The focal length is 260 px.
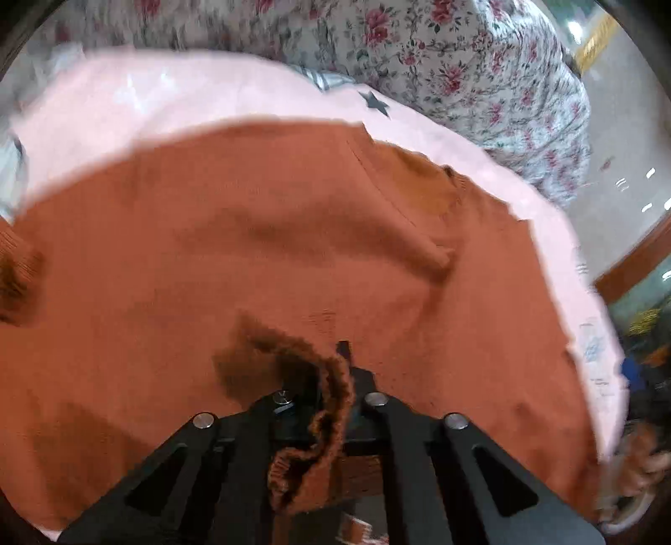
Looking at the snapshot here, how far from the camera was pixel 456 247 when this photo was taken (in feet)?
0.697

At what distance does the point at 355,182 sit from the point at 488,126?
38.8cm

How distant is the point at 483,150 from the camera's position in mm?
384

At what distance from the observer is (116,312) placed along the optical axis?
3.28 inches

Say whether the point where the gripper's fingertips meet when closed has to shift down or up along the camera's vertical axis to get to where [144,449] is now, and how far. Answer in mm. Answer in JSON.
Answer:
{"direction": "down", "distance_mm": 37}

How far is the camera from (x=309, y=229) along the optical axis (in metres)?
0.141

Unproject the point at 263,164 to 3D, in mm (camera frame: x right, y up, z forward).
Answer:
(-40, 70, 142)

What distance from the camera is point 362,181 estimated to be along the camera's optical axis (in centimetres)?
17.1

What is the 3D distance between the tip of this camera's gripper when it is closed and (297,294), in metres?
0.032

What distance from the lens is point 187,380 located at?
9.3 centimetres

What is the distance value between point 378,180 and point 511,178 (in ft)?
1.395

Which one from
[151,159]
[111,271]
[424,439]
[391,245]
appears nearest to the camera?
[424,439]

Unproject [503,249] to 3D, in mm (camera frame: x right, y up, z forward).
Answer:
(204, 37, 253)

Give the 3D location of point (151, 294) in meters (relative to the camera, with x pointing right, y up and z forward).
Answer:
(-0.079, -0.006, 0.094)

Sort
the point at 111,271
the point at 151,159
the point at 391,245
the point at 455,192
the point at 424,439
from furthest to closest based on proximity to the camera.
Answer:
1. the point at 455,192
2. the point at 391,245
3. the point at 151,159
4. the point at 111,271
5. the point at 424,439

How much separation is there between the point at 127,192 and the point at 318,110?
17.4 cm

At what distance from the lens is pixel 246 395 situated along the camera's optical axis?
10.2 centimetres

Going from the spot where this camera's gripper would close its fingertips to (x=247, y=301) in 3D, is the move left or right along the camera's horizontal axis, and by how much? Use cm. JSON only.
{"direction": "left", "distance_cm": 3.9}

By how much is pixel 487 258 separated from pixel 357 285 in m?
0.171

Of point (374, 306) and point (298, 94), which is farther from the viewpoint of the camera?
point (298, 94)

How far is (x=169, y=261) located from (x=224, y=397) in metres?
0.067

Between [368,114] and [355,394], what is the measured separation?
263mm

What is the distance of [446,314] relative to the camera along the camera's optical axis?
0.171 meters

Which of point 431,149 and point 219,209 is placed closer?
point 219,209

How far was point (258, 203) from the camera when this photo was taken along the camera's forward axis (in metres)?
0.133

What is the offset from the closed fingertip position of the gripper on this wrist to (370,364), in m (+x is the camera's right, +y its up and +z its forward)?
(0.022, -0.011, 0.002)

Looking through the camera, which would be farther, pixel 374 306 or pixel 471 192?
pixel 471 192
